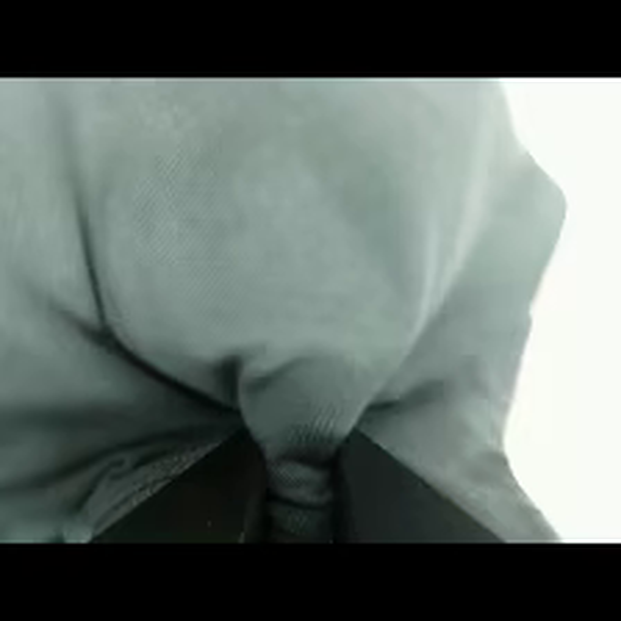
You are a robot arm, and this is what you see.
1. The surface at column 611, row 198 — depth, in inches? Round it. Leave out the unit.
11
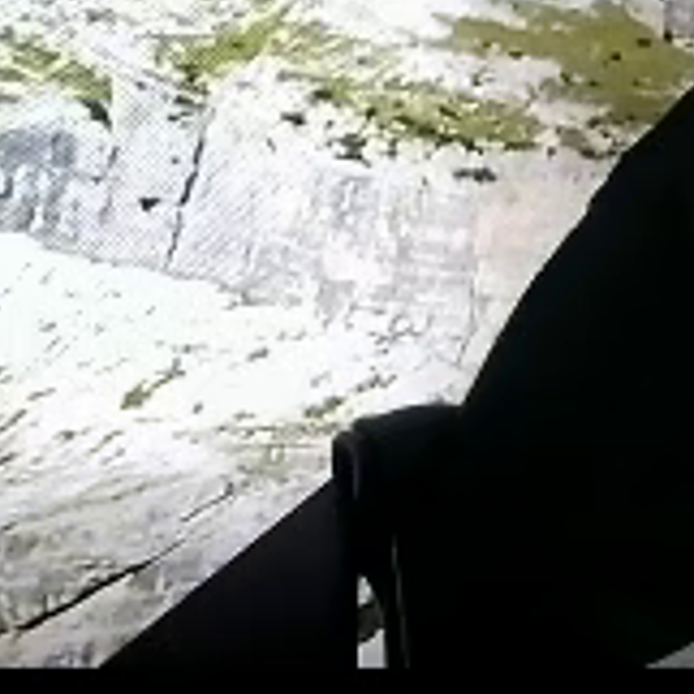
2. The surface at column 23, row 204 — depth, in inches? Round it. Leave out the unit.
11
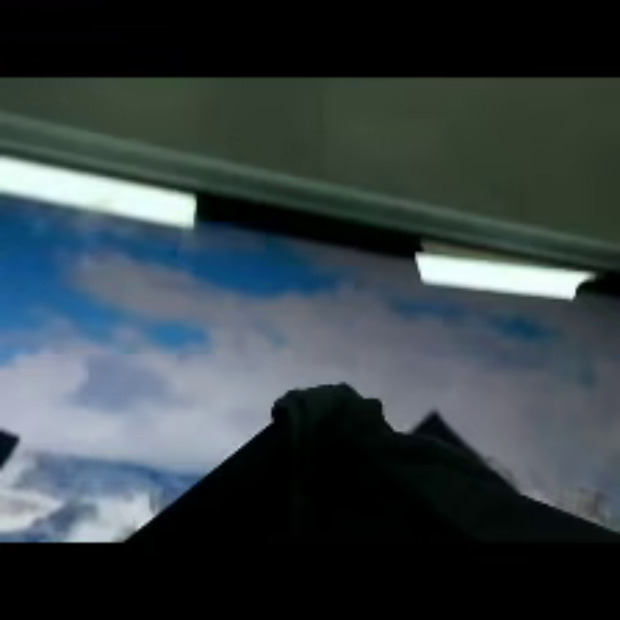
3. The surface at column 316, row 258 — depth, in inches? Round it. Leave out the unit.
38
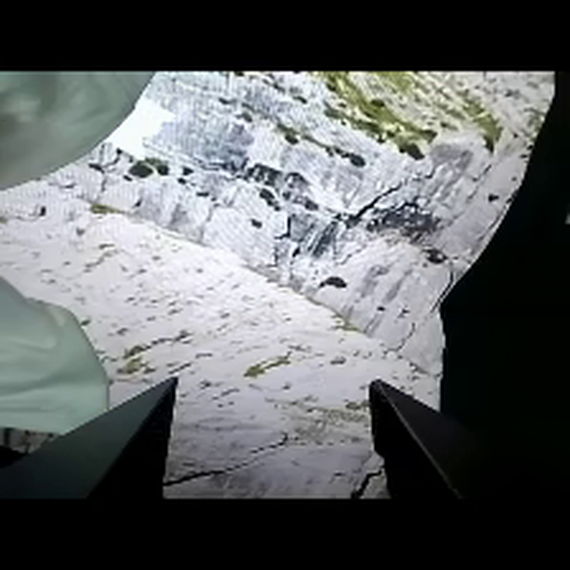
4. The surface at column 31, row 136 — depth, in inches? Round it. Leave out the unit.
11
